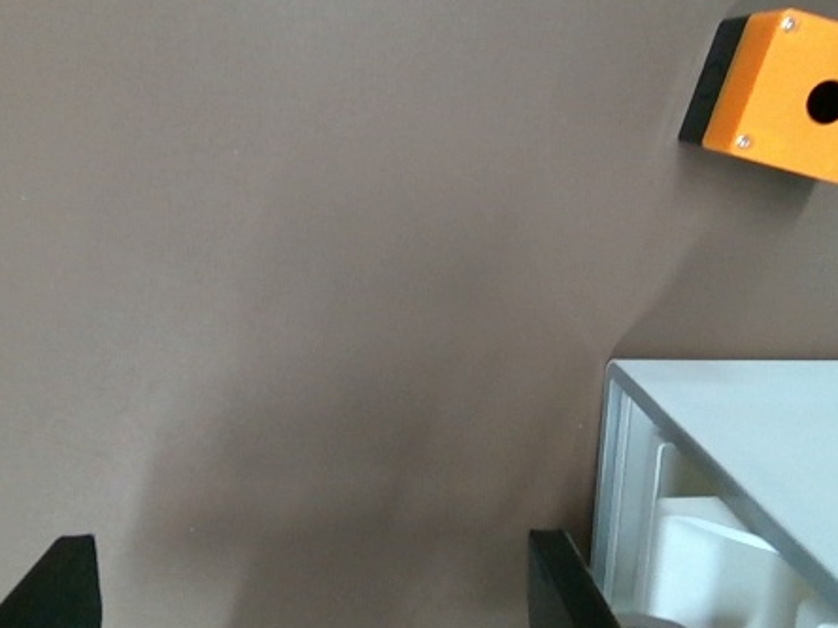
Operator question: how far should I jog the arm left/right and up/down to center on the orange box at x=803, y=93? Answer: Shift it 23 centimetres right and 13 centimetres up.
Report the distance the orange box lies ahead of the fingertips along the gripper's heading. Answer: Around 21 centimetres forward.
